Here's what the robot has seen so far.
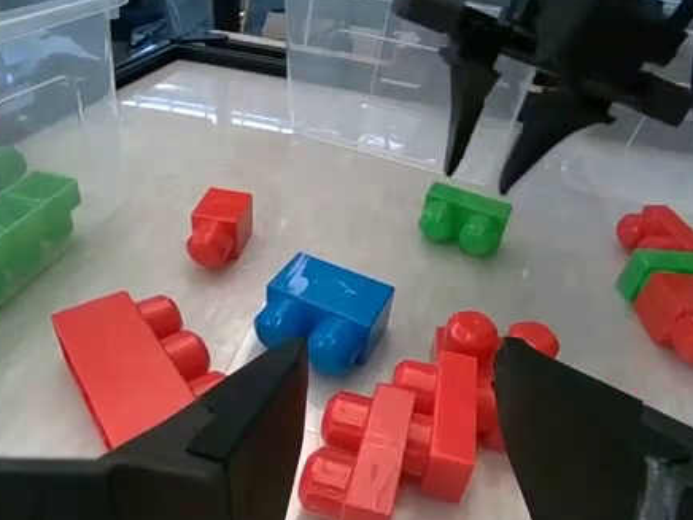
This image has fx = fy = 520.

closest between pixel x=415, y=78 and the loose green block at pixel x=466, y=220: loose green block at pixel x=466, y=220
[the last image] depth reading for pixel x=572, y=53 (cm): 26.7
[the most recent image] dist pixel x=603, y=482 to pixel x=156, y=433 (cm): 5.7
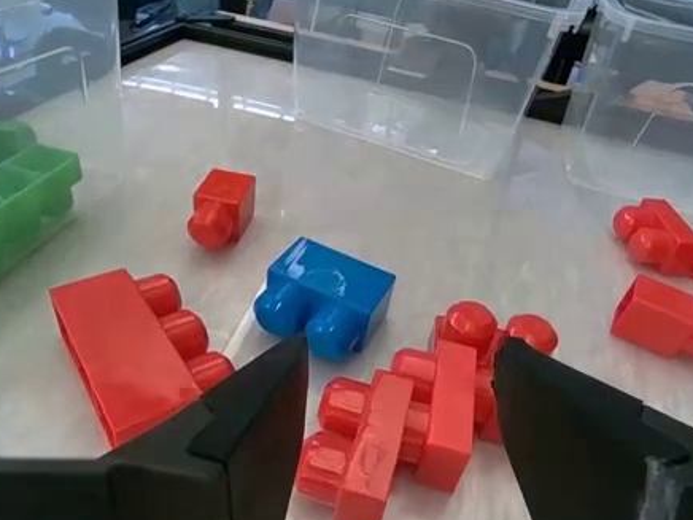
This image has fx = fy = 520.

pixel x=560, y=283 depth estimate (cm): 37.4
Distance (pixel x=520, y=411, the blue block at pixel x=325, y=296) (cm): 19.5
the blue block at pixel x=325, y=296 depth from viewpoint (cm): 27.8
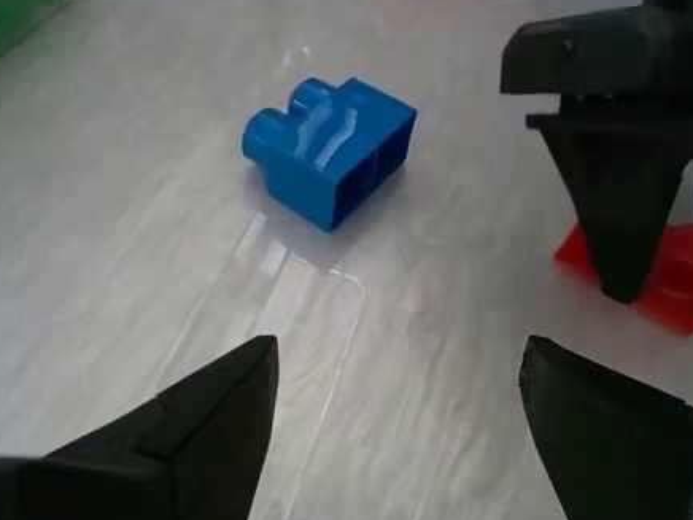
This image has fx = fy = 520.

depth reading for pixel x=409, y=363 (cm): 19.1
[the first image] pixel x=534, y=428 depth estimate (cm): 8.3
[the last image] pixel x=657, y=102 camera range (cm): 14.9
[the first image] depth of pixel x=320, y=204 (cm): 42.8
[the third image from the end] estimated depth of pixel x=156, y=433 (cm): 6.5
